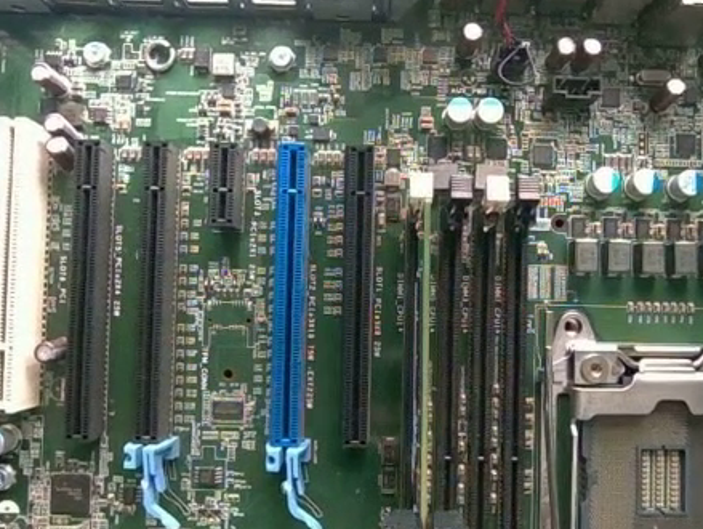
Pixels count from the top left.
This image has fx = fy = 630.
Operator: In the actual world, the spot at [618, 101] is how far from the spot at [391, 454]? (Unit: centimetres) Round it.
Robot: ~13 cm
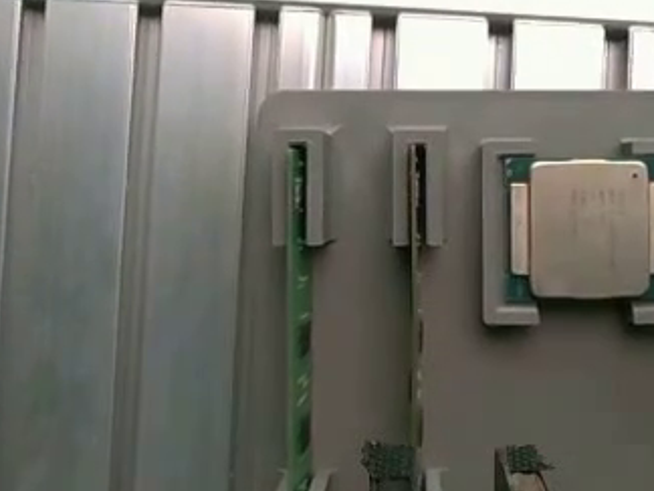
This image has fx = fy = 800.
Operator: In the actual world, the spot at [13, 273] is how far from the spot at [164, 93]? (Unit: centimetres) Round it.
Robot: ~8 cm
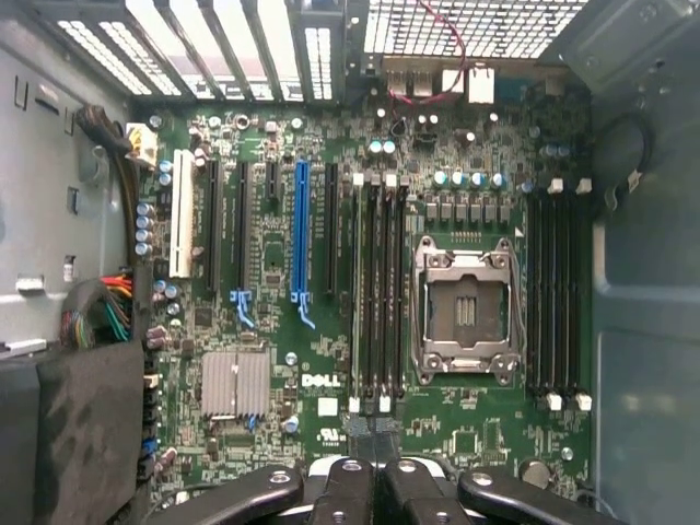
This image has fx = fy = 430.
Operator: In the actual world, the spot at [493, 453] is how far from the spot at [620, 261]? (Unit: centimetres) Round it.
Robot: ~16 cm
